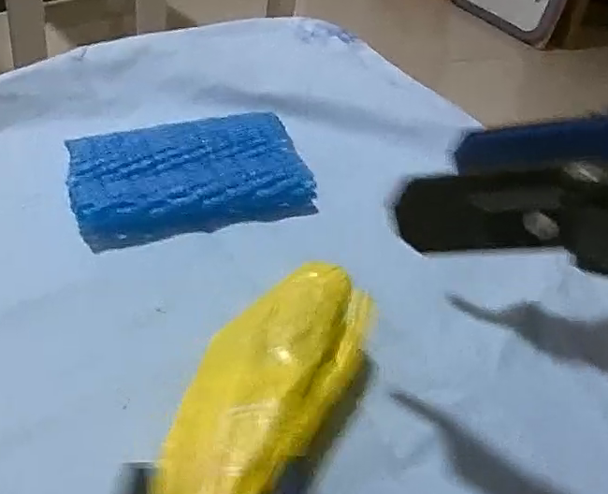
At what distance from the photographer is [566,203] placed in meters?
0.100

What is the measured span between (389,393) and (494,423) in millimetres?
34

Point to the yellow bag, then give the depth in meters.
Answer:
[274,411], 0.123 meters

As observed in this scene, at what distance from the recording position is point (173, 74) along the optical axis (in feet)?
0.891

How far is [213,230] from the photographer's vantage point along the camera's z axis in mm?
205

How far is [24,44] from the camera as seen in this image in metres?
0.651

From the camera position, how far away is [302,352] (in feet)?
0.450

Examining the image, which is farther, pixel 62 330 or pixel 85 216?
pixel 85 216

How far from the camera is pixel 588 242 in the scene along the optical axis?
0.096m

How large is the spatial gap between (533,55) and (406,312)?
2222mm

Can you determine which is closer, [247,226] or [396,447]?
[396,447]

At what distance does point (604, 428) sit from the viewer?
16.7 centimetres

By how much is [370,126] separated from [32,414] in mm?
199

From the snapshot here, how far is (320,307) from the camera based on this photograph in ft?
0.486

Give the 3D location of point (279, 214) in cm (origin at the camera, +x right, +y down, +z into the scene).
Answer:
(-0.9, -1.2, 21.7)

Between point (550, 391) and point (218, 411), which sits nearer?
point (218, 411)

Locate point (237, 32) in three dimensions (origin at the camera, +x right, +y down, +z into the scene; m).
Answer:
(-0.034, -0.123, 0.311)

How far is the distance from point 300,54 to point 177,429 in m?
0.239
